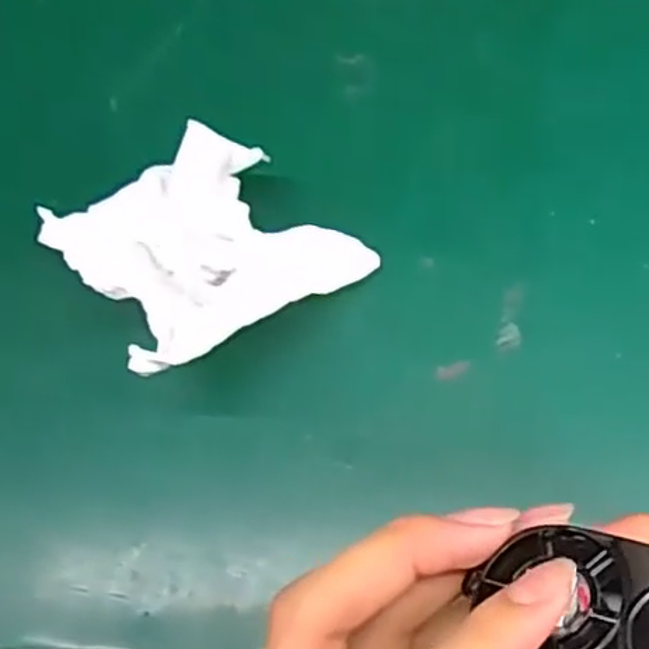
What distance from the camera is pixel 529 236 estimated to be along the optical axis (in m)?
0.340

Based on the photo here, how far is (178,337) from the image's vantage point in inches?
11.92

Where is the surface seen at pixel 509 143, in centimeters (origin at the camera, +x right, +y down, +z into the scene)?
(7.8, -7.1, 35.7)

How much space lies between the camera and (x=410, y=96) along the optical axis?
37.3cm

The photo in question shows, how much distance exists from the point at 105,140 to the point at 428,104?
0.132 meters

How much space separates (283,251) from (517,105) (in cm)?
11.8

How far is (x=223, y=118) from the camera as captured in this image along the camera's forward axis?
0.372 metres

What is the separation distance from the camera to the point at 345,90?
0.378 metres

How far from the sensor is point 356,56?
38.6cm

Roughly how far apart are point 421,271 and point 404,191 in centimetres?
3.5

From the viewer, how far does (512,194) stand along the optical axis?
1.143 ft

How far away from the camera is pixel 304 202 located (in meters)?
0.349

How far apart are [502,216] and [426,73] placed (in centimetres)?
7.3

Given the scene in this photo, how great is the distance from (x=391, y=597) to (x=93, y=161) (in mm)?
256

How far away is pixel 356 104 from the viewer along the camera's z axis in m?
0.374

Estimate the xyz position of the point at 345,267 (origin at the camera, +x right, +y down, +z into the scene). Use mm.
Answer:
(11, -20, 335)

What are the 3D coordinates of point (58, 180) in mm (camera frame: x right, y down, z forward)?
(-102, -53, 378)
